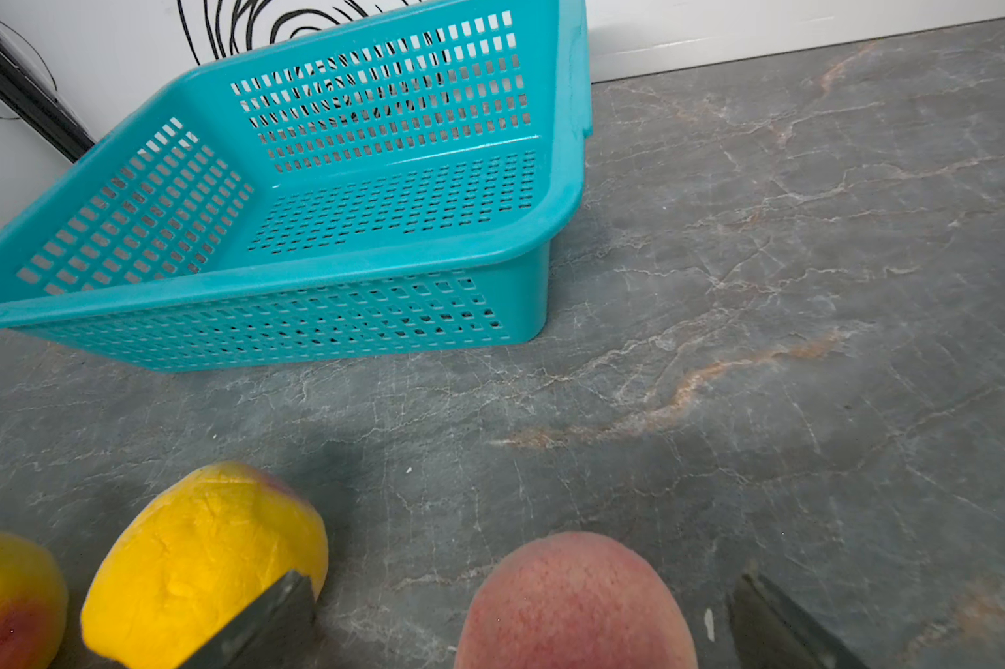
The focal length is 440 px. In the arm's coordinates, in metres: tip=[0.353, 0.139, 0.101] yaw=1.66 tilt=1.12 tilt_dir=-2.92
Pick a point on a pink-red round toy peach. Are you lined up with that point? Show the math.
Pink-red round toy peach: at (573, 617)
Going straight down, the gripper lands at: (576, 570)
Gap right in the image ≈ -0.001 m
Gap up in the image ≈ -0.010 m
Image right, in the arm's axes = (cos(yaw), sin(yaw)) = (cos(1.66), sin(1.66)) = (-0.089, 0.996)
Image up, in the arm's axes = (-sin(yaw), cos(yaw)) = (-0.996, -0.089)
Move = gap right × image right + gap up × image up = -0.001 × (-0.089, 0.996) + (-0.010) × (-0.996, -0.089) = (0.010, 0.000) m
Target = tip + move = (0.353, 0.139) + (0.010, 0.000) = (0.363, 0.139) m
Distance to move = √(0.010² + 0.000²) = 0.010 m
Lined up (within 0.02 m)? 0.010 < 0.02, so yes
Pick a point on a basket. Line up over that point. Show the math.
Basket: at (329, 201)
Going straight down, the gripper lands at: (576, 570)
Gap right in the image ≈ -0.218 m
Gap up in the image ≈ 0.282 m
Image right, in the arm's axes = (cos(yaw), sin(yaw)) = (cos(1.66), sin(1.66)) = (-0.089, 0.996)
Image up, in the arm's axes = (-sin(yaw), cos(yaw)) = (-0.996, -0.089)
Move = gap right × image right + gap up × image up = -0.218 × (-0.089, 0.996) + 0.282 × (-0.996, -0.089) = (-0.261, -0.242) m
Target = tip + move = (0.353, 0.139) + (-0.261, -0.242) = (0.092, -0.103) m
Distance to move = √((-0.261)² + (-0.242)²) = 0.356 m
Lined up already (within 0.02 m)? 0.356 ≥ 0.02, so no
